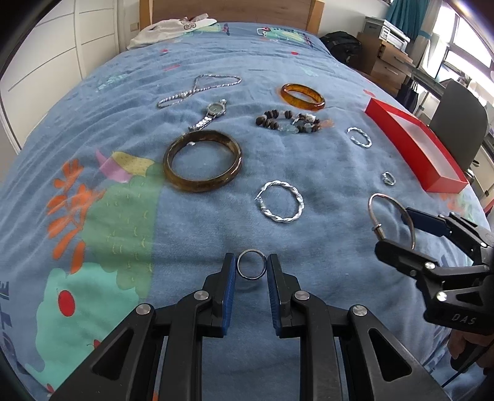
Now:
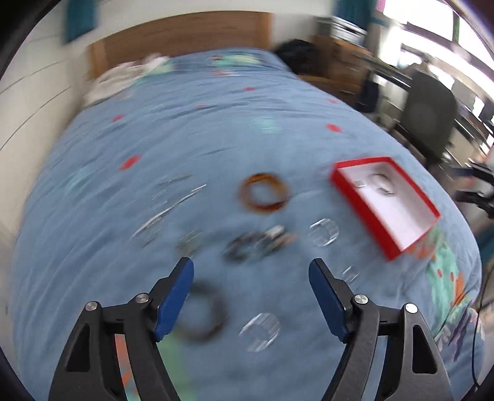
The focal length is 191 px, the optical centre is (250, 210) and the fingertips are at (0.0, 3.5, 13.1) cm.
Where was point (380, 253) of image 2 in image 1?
[416, 178]
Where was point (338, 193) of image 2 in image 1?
[374, 122]
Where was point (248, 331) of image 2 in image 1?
[267, 191]
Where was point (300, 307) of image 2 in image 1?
[337, 185]
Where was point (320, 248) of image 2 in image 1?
[357, 145]
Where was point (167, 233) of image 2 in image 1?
[196, 101]
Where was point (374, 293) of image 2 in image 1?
[415, 206]
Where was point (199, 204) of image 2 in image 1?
[235, 89]
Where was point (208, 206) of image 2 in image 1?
[243, 92]
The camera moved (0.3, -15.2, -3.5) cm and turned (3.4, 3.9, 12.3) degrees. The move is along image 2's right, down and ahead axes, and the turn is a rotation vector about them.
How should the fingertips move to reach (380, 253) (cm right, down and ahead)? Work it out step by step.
Same point in image 1: (416, 178)
Lens distortion: too large to triangulate
Estimated depth: about 24.8 cm
Right of the camera: about 20.8 cm
Down from the camera: about 6.9 cm
Offset = (right, down, depth) - fingertips = (20.8, 6.9, 24.8) - (0.0, 3.5, 13.1) = (20.8, 3.4, 11.7) cm
Would the fingertips close on that exact spot? no
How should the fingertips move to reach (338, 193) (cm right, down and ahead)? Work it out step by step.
Same point in image 1: (374, 122)
Lens distortion: too large to triangulate
Estimated depth: about 31.7 cm
Right of the camera: about 15.9 cm
Down from the camera: about -3.0 cm
Offset = (right, down, depth) - fingertips = (15.9, -3.0, 31.7) - (0.0, 3.5, 13.1) = (15.9, -6.5, 18.6) cm
Would the fingertips close on that exact spot? no
